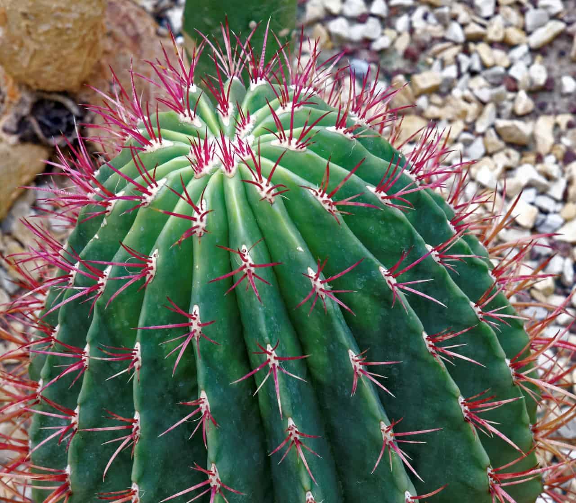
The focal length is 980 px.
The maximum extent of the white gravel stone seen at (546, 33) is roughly 1.2 inches.
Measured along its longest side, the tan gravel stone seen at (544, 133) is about 1.1 inches.
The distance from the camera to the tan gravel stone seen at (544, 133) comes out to 27.7 inches.
